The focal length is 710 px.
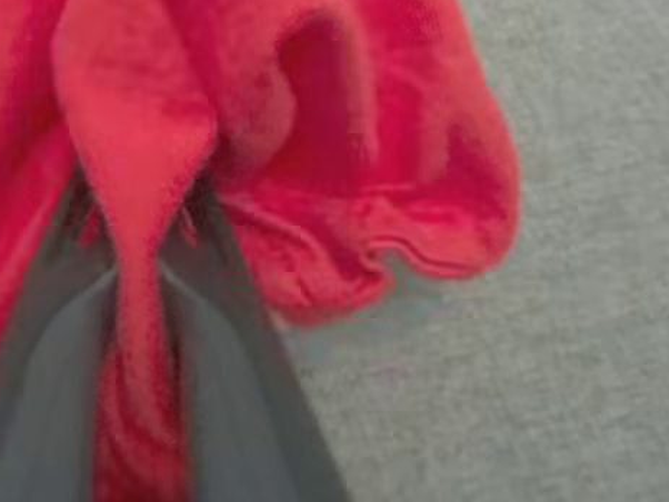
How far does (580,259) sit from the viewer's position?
156 millimetres

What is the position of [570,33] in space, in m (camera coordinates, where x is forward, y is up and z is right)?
(0.176, 0.050, 0.052)

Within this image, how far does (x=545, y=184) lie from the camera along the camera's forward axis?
0.525 feet

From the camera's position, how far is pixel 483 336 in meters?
0.147

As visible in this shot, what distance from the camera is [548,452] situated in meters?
0.143

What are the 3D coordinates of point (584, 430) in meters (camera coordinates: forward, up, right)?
(0.146, -0.030, 0.041)

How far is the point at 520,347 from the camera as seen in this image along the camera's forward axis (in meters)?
0.148

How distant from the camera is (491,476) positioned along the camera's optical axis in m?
0.140

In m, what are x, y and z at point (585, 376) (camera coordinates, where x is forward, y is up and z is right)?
(0.149, -0.021, 0.043)

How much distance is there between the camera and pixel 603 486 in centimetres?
14.4

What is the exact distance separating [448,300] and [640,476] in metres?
0.041

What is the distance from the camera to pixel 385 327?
14.3 centimetres

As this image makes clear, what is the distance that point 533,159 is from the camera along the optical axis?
0.161m
